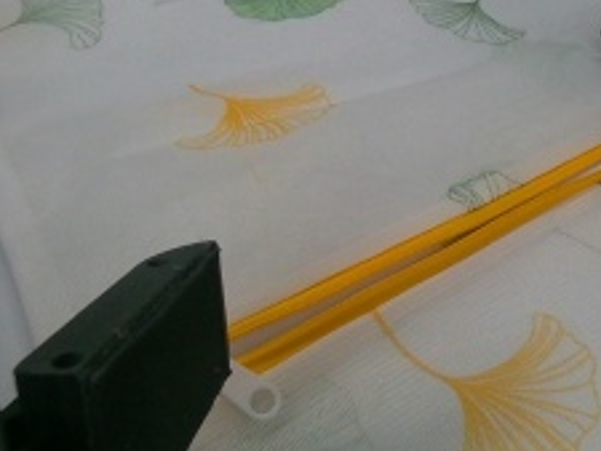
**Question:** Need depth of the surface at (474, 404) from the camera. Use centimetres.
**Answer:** 13.1 centimetres

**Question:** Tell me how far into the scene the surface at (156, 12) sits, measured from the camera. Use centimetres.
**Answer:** 25.6 centimetres

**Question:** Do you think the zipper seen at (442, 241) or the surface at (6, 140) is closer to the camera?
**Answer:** the zipper seen at (442, 241)

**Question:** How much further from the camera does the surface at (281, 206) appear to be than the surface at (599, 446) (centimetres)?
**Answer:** 5.6 centimetres

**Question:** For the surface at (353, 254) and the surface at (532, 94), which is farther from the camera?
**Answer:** the surface at (532, 94)

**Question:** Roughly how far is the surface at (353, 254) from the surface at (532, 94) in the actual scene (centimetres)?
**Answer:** 9.9 centimetres

